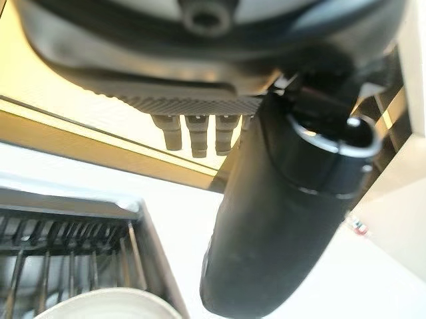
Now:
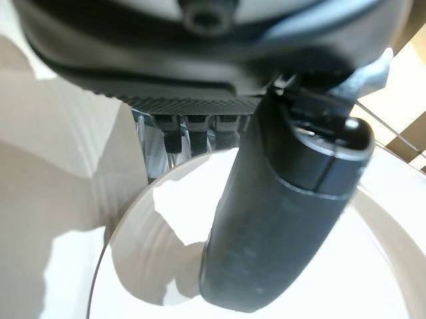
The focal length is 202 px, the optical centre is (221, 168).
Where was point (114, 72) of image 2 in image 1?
on the gripper
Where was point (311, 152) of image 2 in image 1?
on the gripper
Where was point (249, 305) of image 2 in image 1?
on the gripper
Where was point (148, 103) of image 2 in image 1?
on the gripper
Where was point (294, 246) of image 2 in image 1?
on the gripper
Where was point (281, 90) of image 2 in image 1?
on the gripper
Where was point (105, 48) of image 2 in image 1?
on the gripper
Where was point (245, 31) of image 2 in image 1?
on the gripper
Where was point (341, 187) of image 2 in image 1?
on the gripper
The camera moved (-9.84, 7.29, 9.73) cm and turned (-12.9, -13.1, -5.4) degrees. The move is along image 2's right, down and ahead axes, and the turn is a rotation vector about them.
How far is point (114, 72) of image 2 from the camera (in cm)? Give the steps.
Same point in image 1: it moves with the camera, so can't triangulate
Depth ≈ 5.1 cm
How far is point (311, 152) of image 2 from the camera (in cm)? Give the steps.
Same point in image 1: it moves with the camera, so can't triangulate
Depth ≈ 4.5 cm
